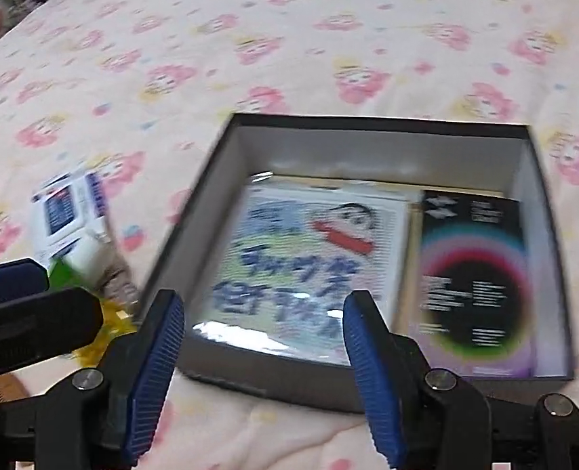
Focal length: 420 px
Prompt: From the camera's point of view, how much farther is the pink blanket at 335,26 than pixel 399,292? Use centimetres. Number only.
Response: 34.1

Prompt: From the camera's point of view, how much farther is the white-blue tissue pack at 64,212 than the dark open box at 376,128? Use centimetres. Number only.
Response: 8.2

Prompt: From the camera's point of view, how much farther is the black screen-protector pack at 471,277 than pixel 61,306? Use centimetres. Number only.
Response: 21.7

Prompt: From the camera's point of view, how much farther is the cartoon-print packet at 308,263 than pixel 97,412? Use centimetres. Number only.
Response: 28.5

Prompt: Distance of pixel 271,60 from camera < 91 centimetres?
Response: Yes.

